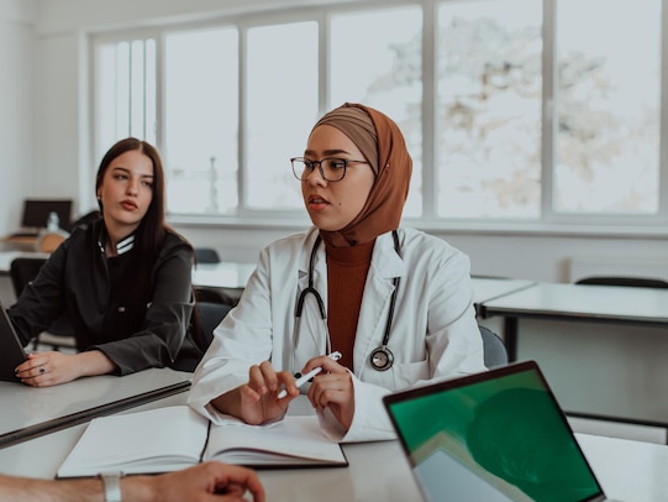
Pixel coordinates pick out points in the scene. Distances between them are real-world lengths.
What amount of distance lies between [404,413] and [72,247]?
1742mm

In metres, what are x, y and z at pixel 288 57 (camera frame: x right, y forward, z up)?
(-0.40, 6.52, 1.70)

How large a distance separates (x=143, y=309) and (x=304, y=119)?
4.44 m

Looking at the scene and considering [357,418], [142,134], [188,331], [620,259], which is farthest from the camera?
[142,134]

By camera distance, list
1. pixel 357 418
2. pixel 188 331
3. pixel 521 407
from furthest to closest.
pixel 188 331 > pixel 357 418 > pixel 521 407

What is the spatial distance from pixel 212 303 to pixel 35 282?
0.57 m

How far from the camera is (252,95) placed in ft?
22.0

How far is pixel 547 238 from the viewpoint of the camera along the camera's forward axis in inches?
209

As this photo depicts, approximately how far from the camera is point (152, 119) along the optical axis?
23.9ft

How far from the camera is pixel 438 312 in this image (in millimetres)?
1573

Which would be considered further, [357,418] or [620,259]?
[620,259]

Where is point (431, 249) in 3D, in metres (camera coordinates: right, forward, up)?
(0.22, 1.65, 0.00)

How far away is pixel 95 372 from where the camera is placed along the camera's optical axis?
1.73 meters

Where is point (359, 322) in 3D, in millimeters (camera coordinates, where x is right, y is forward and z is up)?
(56, 1606, -153)

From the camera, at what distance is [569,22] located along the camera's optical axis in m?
5.35

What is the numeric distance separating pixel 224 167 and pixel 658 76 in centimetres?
373

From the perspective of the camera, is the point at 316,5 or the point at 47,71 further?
the point at 47,71

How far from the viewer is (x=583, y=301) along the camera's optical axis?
2936 mm

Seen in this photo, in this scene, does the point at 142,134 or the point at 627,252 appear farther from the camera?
the point at 142,134

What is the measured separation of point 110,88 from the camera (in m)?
7.55

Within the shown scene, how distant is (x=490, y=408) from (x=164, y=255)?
151cm

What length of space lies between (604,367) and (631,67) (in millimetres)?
3076

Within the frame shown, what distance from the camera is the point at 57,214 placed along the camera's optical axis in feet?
23.9
